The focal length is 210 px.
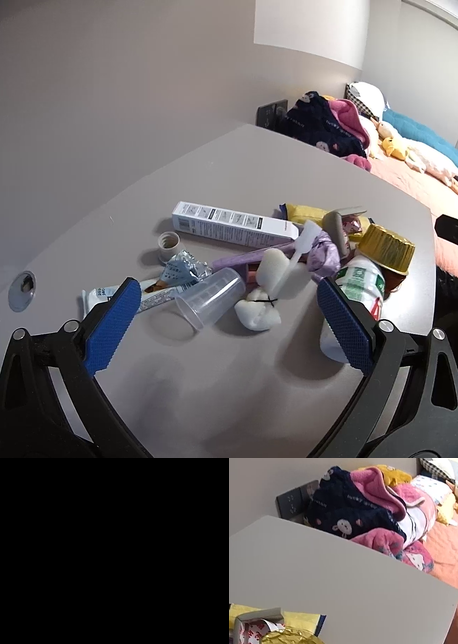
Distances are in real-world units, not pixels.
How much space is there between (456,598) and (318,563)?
242 millimetres

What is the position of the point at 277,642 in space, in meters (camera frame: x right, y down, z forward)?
(-0.060, 0.085, 0.171)

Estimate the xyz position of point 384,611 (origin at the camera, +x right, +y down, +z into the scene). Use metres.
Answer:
(0.058, 0.080, 0.269)

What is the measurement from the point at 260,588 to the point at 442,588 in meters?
0.295

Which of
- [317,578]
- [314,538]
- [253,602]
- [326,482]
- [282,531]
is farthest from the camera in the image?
[326,482]

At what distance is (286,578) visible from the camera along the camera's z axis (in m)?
0.324

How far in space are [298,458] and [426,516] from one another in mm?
534

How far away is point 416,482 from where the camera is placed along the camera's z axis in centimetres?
133.5

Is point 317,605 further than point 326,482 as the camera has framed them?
No

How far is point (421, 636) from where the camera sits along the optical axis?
236 millimetres

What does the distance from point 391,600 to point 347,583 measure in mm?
72

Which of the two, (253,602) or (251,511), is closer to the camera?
(253,602)

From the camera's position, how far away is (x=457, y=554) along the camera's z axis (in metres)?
0.851

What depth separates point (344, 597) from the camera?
0.954 ft

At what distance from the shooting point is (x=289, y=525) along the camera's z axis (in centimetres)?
47.7

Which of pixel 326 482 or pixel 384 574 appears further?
pixel 326 482

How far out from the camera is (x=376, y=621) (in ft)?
0.840

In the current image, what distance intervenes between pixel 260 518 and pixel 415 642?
472 millimetres

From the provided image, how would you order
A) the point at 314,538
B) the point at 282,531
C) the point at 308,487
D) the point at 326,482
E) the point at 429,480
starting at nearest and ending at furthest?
the point at 314,538, the point at 282,531, the point at 326,482, the point at 308,487, the point at 429,480

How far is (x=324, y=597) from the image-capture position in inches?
11.41

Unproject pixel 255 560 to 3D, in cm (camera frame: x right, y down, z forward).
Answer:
(-16.6, 1.6, 36.7)

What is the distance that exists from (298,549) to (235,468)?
255mm

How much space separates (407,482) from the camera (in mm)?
810
